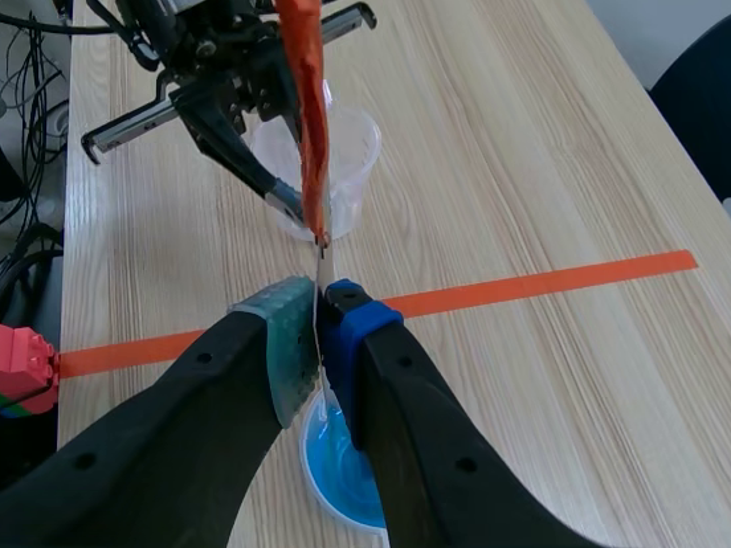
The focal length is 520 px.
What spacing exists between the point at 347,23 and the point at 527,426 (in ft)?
0.983

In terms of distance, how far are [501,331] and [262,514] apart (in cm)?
22.6

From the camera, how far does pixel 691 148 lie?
2.174 ft

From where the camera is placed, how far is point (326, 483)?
335 mm

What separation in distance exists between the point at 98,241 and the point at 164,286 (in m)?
0.075

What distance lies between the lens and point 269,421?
105 mm

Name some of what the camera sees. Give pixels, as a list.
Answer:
- empty beaker (356, 146)

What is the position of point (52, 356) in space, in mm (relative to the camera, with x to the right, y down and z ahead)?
(-231, 61, 379)

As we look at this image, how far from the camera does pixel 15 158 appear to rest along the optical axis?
1.208 m

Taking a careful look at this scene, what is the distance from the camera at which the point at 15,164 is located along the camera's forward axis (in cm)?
119.6

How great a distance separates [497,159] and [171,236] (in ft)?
1.027

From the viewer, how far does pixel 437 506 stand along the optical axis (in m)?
0.059

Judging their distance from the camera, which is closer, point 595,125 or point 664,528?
point 664,528

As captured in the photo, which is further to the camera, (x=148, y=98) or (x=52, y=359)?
(x=148, y=98)

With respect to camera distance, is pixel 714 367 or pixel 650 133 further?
pixel 650 133

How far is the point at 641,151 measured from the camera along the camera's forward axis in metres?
0.528

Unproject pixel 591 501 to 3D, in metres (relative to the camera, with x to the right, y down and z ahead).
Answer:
(0.160, 0.161, 0.359)

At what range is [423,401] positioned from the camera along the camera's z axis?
3.05 inches
